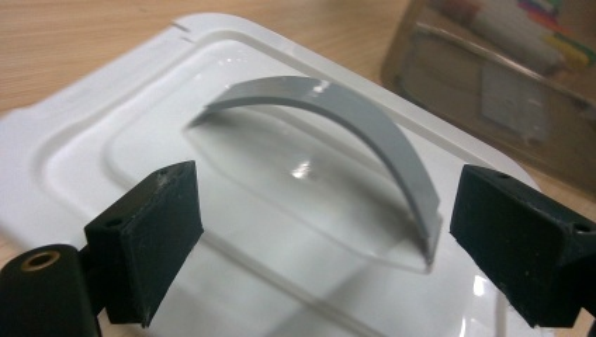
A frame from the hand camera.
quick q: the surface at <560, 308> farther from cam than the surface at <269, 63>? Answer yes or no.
no
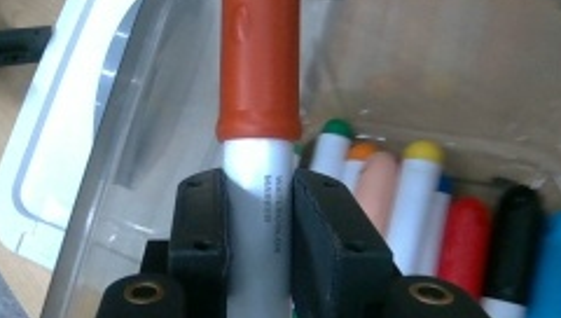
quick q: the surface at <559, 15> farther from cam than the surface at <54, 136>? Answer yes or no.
no
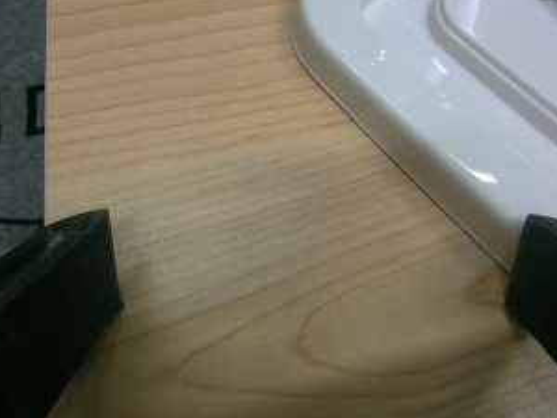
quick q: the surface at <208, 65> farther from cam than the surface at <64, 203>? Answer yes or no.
yes
